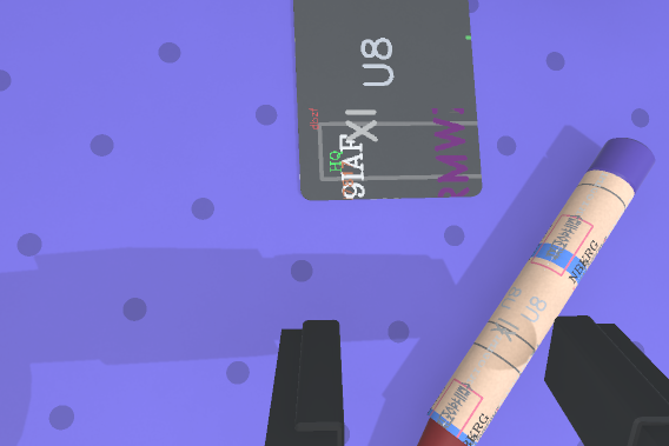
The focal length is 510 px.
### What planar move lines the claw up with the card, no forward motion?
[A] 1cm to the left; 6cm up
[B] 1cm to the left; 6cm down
[A] 1cm to the left; 6cm up

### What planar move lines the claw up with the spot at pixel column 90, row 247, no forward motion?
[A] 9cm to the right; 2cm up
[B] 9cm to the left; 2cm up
[B] 9cm to the left; 2cm up

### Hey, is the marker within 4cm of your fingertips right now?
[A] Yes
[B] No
[A] Yes

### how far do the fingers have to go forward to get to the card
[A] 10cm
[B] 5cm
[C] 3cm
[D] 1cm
[B] 5cm

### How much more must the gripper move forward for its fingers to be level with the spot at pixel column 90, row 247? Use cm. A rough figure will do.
2cm

